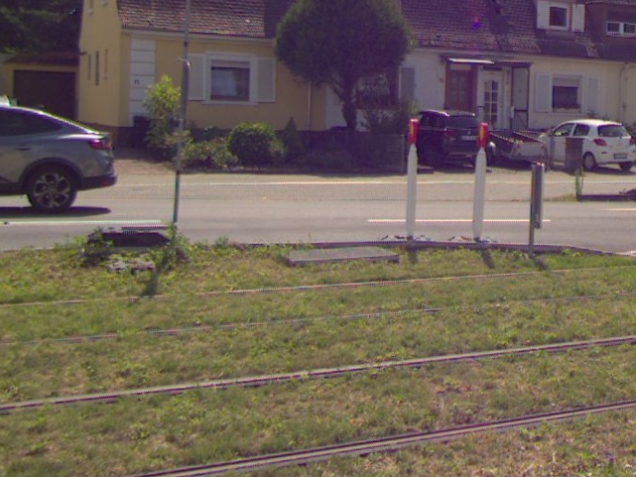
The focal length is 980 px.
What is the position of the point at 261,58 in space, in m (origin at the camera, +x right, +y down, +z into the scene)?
(-1.71, -5.40, 30.64)

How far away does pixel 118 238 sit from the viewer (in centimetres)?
1074

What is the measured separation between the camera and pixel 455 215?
1491 centimetres

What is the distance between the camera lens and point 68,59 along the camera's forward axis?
40.7 metres

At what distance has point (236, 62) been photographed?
101 feet

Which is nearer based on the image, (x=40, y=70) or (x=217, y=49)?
(x=217, y=49)

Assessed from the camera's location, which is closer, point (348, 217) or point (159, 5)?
point (348, 217)

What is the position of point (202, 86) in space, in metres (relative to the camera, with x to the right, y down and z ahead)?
(-3.39, -4.42, 30.19)

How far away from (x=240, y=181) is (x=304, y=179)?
1438mm

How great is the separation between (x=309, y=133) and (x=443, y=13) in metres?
6.50

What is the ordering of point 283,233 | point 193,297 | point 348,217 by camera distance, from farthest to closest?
point 348,217 → point 283,233 → point 193,297

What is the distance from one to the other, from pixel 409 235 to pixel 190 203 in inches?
212

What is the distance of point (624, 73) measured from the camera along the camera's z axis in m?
35.5

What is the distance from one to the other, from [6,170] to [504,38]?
2188 cm

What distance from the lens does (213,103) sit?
30.4 meters

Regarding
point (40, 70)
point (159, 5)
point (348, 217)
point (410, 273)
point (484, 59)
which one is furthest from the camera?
point (40, 70)

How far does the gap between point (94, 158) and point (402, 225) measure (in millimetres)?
5749

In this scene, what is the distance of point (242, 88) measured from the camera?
30.8m

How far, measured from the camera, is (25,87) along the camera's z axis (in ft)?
133

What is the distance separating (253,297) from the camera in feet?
29.6

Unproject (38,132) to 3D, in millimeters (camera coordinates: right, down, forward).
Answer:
(-4078, -1552, 15304)

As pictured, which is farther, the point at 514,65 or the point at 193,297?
the point at 514,65

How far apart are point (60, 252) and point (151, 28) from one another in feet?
65.3
